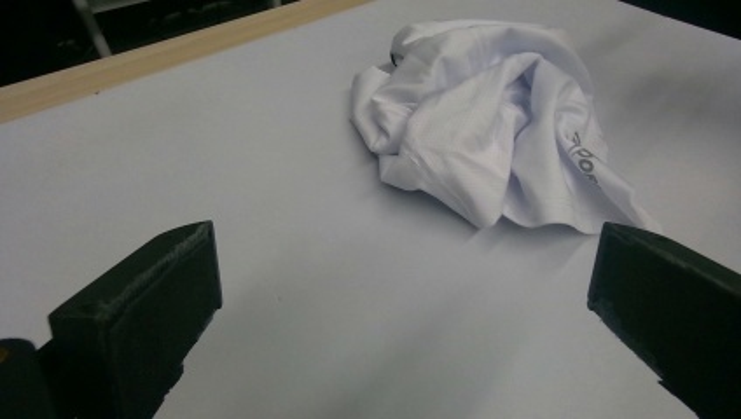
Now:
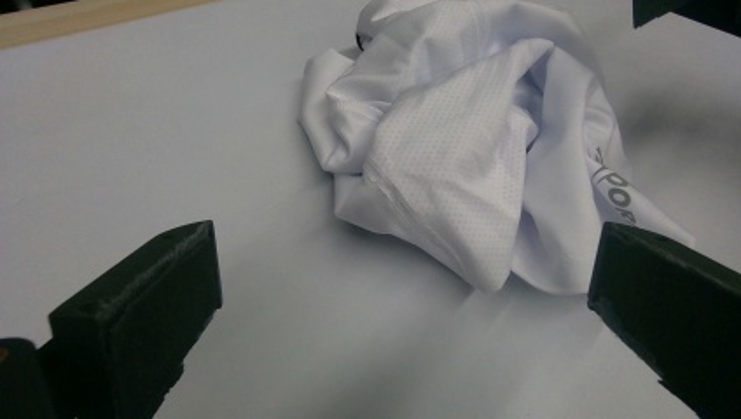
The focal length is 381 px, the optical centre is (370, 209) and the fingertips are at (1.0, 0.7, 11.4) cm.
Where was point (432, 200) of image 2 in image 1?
[446, 165]
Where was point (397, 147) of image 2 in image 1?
[422, 131]
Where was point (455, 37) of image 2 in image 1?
[463, 55]
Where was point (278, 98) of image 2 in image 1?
[334, 103]
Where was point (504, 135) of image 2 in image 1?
[498, 122]
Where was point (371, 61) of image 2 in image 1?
[403, 75]
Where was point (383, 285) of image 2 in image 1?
[413, 226]
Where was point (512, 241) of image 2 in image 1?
[503, 193]
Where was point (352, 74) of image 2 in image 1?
[389, 84]
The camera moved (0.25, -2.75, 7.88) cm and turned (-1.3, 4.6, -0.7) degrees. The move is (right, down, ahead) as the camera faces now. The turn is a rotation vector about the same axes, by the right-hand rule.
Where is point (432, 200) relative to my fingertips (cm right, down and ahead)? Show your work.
Same point in image 1: (446, 165)
Lens distortion: small
Without the rotation = (446, 165) rotated by (1.3, -4.6, 0.7) degrees = (415, 158)
Shift in y = 158 - 200 = -42 px
Pixels from centre = 158 - 209 = -51 px
Depth = (focal length * move down - pixels from centre * move ahead) / shift = (381 * (-2.75) - (-51) * 7.88) / (-42) = (-1047.75 - (-401.88)) / (-42) = -645.87 / (-42) = 15.4 cm
Right of the camera = (x - centre x) * depth / focal length = (432 - 370) * 15.4 / 381 = 2.5 cm
Down from the camera = (y - centre y) * depth / focal length = (200 - 209) * 15.4 / 381 = -0.4 cm
Offset = (right, down, depth) - fingertips = (2.5, -0.4, 15.4) - (1.0, 0.7, 11.4) = (1.5, -1.1, 4.0) cm
Would the fingertips close on that exact spot? no
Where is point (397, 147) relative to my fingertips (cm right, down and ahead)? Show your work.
Same point in image 1: (422, 131)
Lens distortion: small
Without the rotation = (422, 131) rotated by (1.3, -4.6, 0.7) degrees = (392, 123)
Shift in y = 123 - 147 = -24 px
Pixels from centre = 123 - 209 = -86 px
Depth = (focal length * move down - pixels from centre * move ahead) / shift = (381 * (-2.75) - (-86) * 7.88) / (-24) = (-1047.75 - (-677.68)) / (-24) = -370.07 / (-24) = 15.4 cm
Right of the camera = (x - centre x) * depth / focal length = (397 - 370) * 15.4 / 381 = 1.1 cm
Down from the camera = (y - centre y) * depth / focal length = (147 - 209) * 15.4 / 381 = -2.5 cm
Offset = (right, down, depth) - fingertips = (1.1, -2.5, 15.4) - (1.0, 0.7, 11.4) = (0.1, -3.2, 4.0) cm
Would the fingertips close on that exact spot? no
